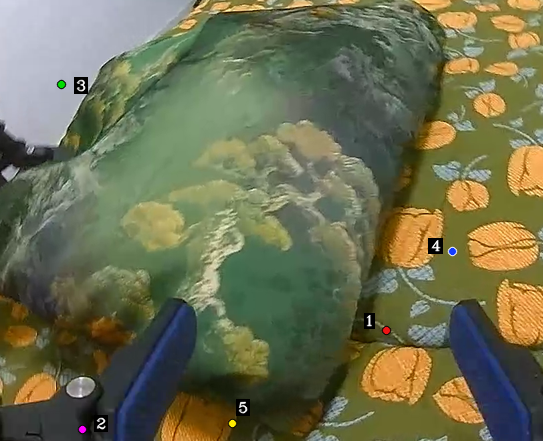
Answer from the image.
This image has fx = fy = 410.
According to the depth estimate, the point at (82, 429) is 0.071 metres from the camera.
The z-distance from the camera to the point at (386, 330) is 0.230 metres.
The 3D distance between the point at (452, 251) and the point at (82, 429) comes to 0.223 metres.
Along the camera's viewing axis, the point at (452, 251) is 0.235 metres out.
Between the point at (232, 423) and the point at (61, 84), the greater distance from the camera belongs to the point at (61, 84).
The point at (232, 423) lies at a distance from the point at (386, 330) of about 0.109 metres.
